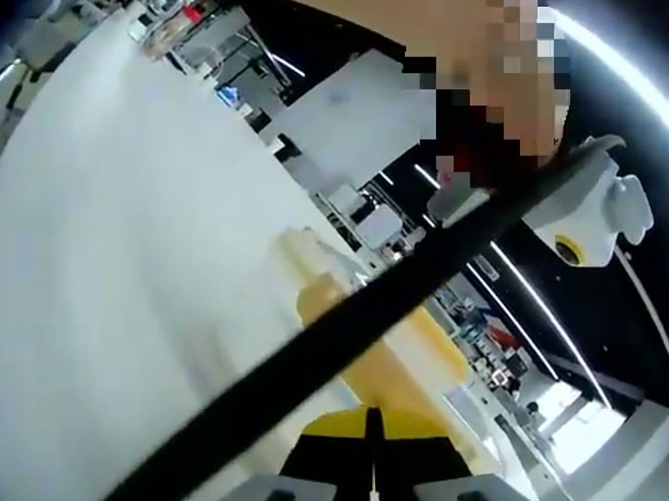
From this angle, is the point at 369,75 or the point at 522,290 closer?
the point at 369,75

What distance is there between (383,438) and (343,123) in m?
3.409

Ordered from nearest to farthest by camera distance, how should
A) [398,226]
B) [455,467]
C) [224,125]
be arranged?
[455,467], [224,125], [398,226]

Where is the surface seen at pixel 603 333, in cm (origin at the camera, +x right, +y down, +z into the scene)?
(390.0, 111.2, 265.3)

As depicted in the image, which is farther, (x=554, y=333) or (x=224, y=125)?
(x=554, y=333)

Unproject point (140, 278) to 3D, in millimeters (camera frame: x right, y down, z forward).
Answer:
(-133, 14, 161)

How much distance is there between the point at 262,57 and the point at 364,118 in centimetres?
308.2

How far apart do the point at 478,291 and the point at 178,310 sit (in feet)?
17.571

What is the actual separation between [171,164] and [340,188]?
2.802 metres

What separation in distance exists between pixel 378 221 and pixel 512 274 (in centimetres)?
322.6

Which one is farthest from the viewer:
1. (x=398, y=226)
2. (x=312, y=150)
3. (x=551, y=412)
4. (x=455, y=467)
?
(x=551, y=412)

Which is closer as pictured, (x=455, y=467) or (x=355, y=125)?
(x=455, y=467)

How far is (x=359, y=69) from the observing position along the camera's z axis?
3.258m

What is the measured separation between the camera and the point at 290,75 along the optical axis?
155.56 inches

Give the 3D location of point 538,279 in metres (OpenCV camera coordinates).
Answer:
(3.307, 0.400, 3.796)

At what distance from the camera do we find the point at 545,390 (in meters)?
3.751

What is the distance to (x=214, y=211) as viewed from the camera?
350mm

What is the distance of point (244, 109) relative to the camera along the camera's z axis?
1.544 metres

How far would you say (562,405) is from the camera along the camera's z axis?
138.48 inches

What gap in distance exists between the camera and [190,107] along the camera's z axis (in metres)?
0.652

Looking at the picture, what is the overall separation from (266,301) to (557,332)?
5.473m

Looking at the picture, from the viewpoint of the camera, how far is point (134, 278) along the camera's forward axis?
15.6 cm

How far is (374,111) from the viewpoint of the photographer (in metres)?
3.022
